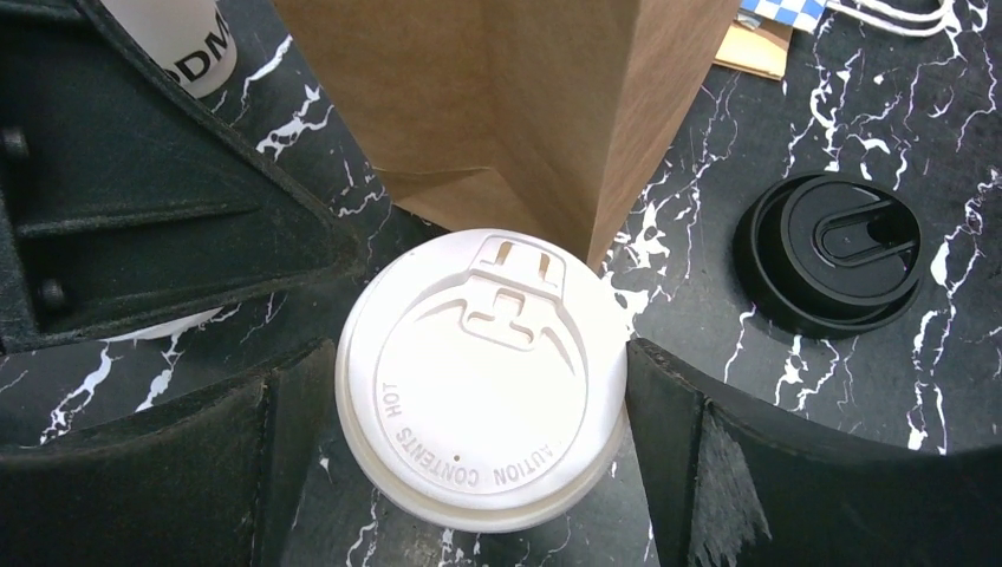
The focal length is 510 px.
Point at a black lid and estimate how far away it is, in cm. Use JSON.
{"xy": [830, 233], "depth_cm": 25.4}
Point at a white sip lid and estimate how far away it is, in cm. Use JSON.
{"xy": [481, 349], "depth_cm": 14.2}
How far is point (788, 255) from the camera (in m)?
0.247
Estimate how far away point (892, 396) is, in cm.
25.7
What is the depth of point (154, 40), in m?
0.269
